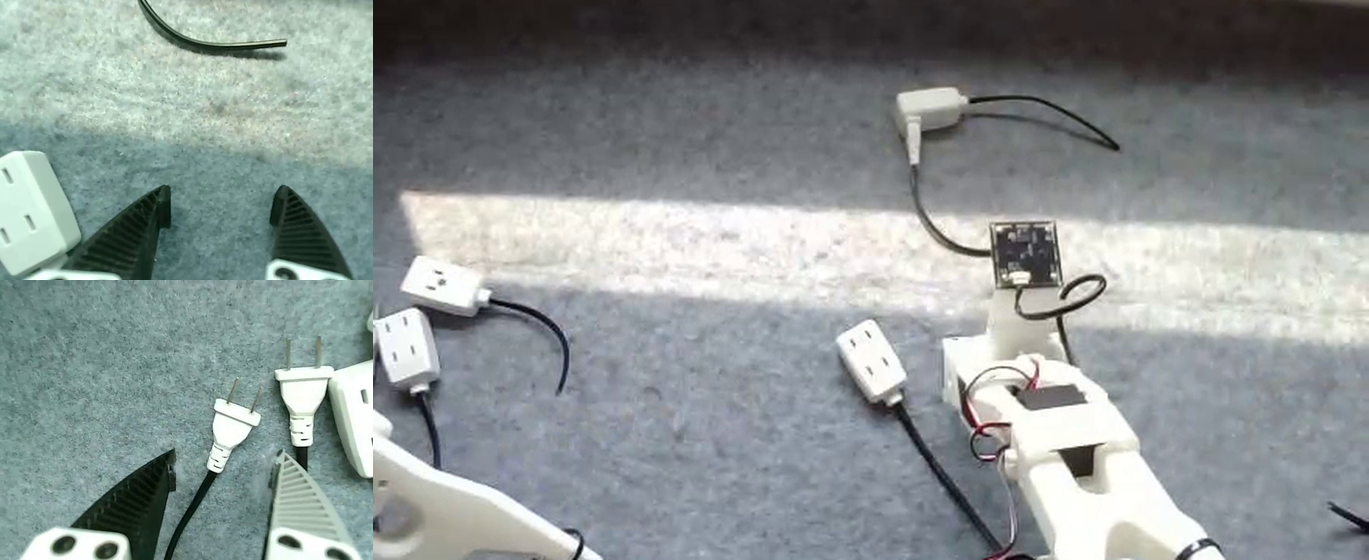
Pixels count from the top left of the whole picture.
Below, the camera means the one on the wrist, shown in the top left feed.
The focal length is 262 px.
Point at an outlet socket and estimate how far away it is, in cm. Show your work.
Location: (29, 207)
Endpoints: (40, 151), (40, 267)
Span in the image = 267 − 151 = 116 px
True span ≈ 5.1 cm
Depth = focal length × true span / span in the image = 262 × 5.1 / 116 = 11.5 cm
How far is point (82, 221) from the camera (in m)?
0.13
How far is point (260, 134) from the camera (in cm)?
13.4
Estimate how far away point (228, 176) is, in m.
0.13
